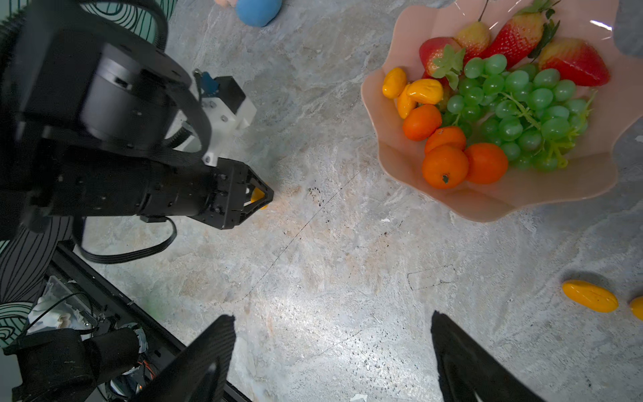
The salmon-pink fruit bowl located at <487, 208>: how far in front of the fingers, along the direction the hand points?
Looks like 12.6 cm.

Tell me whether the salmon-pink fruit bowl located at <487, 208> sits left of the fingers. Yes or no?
No

